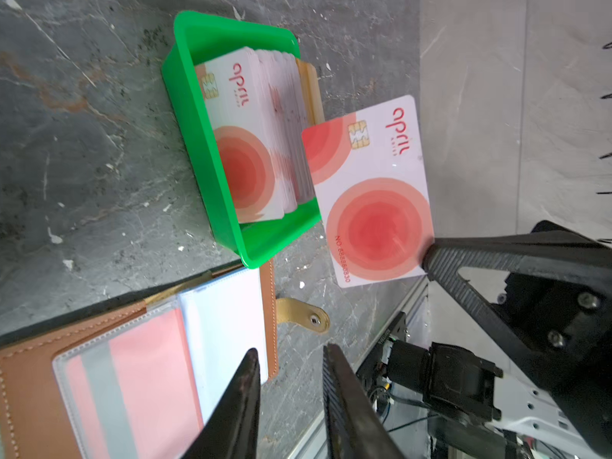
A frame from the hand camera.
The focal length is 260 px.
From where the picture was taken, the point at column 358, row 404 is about 7.1 cm away.
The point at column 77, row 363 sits 11.9 cm from the camera.
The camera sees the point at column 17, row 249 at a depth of 10.6 cm.
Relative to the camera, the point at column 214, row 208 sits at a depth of 15.9 cm.
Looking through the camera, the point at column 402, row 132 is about 12.2 cm away.
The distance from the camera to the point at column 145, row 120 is 14.1 cm.
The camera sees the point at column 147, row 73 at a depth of 13.9 cm.
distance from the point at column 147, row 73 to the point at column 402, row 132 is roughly 14.3 cm
